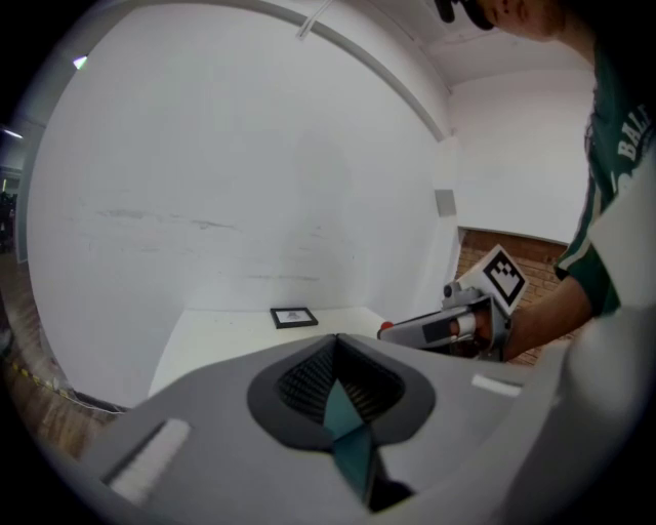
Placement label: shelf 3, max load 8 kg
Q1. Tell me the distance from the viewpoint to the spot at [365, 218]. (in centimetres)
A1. Measured from the camera, the spot at [365, 218] is 68.0 cm away.

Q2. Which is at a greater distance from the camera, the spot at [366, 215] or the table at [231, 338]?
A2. Seen from the camera, of the spot at [366, 215] and the table at [231, 338] the further one is the spot at [366, 215].

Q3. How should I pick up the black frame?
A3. Grip it gently by its edges

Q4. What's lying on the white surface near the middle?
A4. A small black frame

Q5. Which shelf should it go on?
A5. Shelf 3

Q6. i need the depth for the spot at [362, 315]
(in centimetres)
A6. The picture puts the spot at [362, 315] at a depth of 69.3 cm.

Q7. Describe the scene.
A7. A wide fisheye view shows a white surface against a scuffed white wall, with a dark-edged item lying on it. On the right, a person in a green top holds a grey device with a black-and-white square pattern attached. Grey gripper parts fill the bottom of the view.

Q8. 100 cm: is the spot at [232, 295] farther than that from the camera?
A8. No

